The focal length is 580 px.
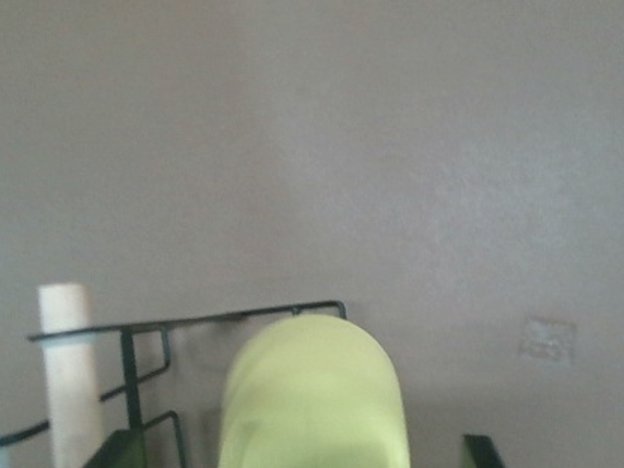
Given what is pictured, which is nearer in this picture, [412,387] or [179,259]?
[412,387]

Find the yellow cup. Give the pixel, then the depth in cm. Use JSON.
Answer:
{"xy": [313, 447], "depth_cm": 16.5}

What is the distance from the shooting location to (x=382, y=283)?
333mm

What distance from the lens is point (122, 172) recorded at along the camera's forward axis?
0.37 m

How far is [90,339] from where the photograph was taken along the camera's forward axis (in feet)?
0.56

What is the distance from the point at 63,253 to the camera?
37.0 cm

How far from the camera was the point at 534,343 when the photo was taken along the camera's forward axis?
0.32m

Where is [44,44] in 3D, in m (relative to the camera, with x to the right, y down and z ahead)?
(-0.175, -0.124, 0.389)

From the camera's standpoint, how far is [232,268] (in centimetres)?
35.0

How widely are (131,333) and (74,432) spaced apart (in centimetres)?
18.5

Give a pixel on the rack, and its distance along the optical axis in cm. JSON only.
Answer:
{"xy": [148, 373], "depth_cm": 35.1}

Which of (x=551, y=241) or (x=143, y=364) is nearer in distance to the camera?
(x=551, y=241)

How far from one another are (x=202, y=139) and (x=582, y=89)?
0.23 metres

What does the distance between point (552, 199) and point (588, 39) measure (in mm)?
96

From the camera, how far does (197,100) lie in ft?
1.20

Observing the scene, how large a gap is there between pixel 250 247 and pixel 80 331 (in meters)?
0.18

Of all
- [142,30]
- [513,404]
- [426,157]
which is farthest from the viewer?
[142,30]

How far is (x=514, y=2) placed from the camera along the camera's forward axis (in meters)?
0.34

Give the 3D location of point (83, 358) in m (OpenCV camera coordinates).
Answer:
(-0.065, 0.036, 0.170)
